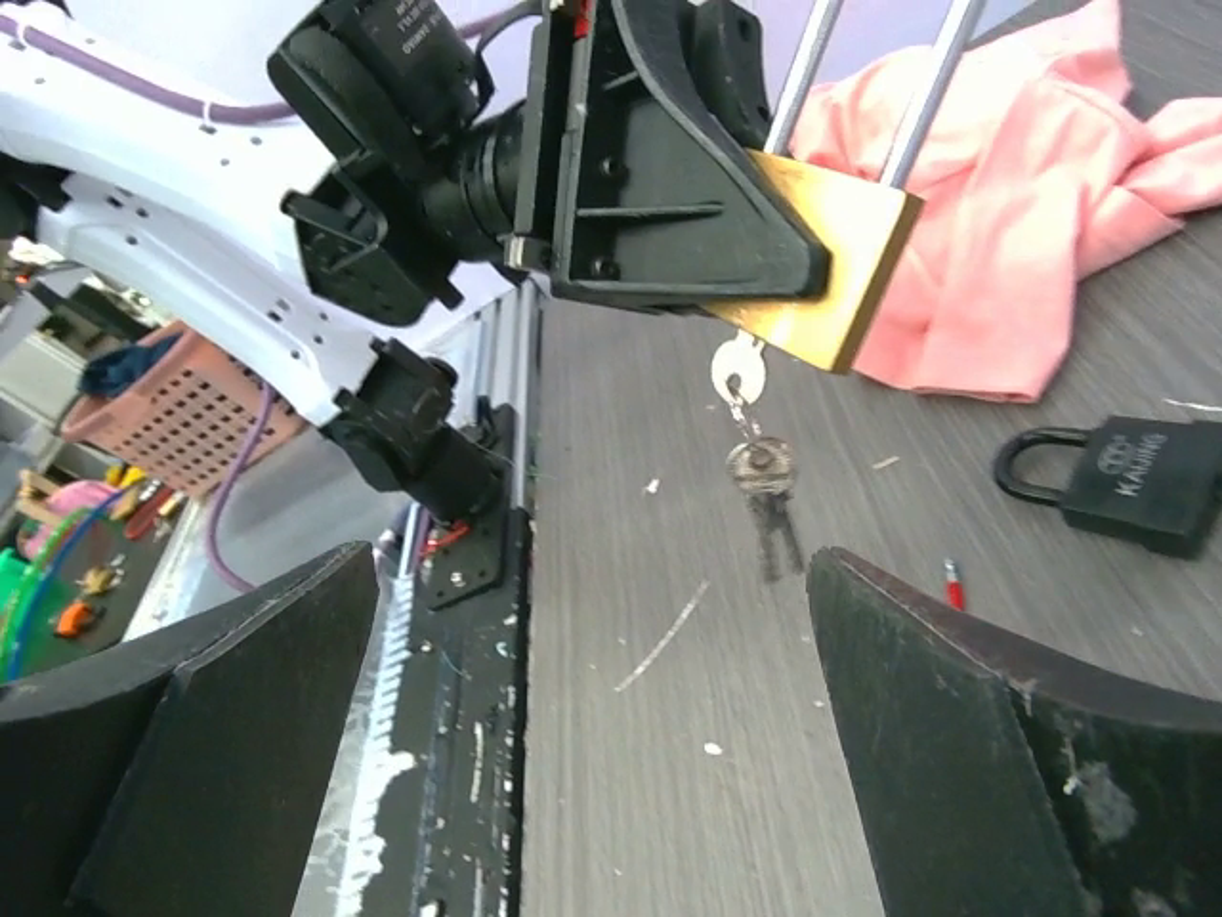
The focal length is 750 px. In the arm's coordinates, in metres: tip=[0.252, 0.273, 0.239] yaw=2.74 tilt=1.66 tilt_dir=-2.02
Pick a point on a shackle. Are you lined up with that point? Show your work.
Shackle: pixel (1072, 438)
Where the gripper would land, going straight down: (902, 877)
Gap right in the image ~ 0.130 m
Gap up in the image ~ 0.163 m
Image right, in the arm's axes = (cos(yaw), sin(yaw)) = (cos(2.74), sin(2.74)) = (-0.920, 0.391)
Image up, in the arm's axes = (-sin(yaw), cos(yaw)) = (-0.391, -0.920)
Move = gap right * image right + gap up * image up = 0.130 * (-0.920, 0.391) + 0.163 * (-0.391, -0.920) = (-0.183, -0.099) m
Target = tip + move = (0.252, 0.273) + (-0.183, -0.099) = (0.069, 0.174) m
Length of the move = sqrt((-0.183)**2 + (-0.099)**2) = 0.208 m
Lined up (within 0.02 m)? 0.208 >= 0.02, so no
